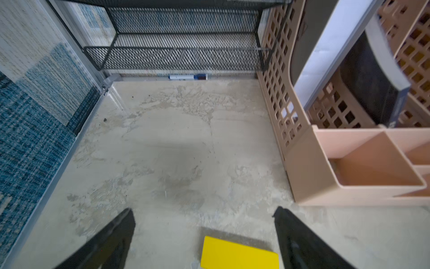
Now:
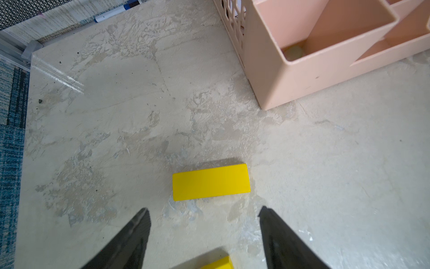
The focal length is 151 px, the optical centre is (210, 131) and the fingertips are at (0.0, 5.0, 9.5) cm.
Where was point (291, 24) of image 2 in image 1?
[333, 147]
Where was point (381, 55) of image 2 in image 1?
[408, 200]
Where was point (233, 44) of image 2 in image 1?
[276, 137]
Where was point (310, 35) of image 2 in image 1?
[344, 157]
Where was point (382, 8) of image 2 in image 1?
[411, 171]
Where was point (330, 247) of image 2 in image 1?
out of view
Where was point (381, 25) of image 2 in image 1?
[412, 184]
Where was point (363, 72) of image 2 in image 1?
[389, 205]
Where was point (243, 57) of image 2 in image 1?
[286, 153]
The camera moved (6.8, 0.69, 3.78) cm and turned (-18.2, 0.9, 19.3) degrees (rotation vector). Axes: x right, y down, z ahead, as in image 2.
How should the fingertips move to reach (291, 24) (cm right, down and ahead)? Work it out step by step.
Same point in image 1: (333, 147)
Lens distortion: small
With the camera's turn undone = (333, 147) rotated by (18.2, -0.9, -19.3) degrees = (327, 56)
Shift in x = 327 - 291 = 36 px
Pixels from centre = 327 - 210 = 117 px
Depth = (focal length * move right - pixels from centre * move ahead) / shift = (151 * 6.8 - 117 * 3.78) / 36 = (1026.8 - 442.26) / 36 = 584.54 / 36 = 16.2 cm
Right of the camera: about 8.8 cm
Down from the camera: about -10.7 cm
From the fingertips = (right, down, depth) - fingertips = (8.8, -10.7, 16.2) - (0.0, 5.0, 9.5) = (8.8, -15.7, 6.7) cm
If I closed now, would that point be between the fingertips? no
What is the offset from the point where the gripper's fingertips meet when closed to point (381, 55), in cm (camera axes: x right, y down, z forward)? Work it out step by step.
Same point in image 1: (408, 200)
Lens distortion: small, but non-square pixels can throw off triangulation
Depth: about 15.1 cm
Right of the camera: about 17.2 cm
Down from the camera: about -7.2 cm
From the fingertips = (right, down, depth) - fingertips = (17.2, -7.2, 15.1) - (0.0, 5.0, 9.5) = (17.2, -12.2, 5.6) cm
If I closed now, would that point be between the fingertips? no
